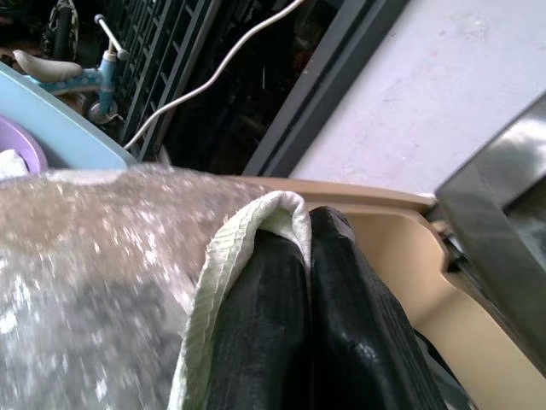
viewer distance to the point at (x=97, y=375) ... 8.4cm.
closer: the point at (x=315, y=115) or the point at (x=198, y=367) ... The point at (x=198, y=367).
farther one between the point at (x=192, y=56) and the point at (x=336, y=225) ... The point at (x=192, y=56).
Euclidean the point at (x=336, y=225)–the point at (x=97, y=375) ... 6.8cm.
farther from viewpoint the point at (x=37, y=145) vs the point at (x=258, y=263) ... The point at (x=37, y=145).
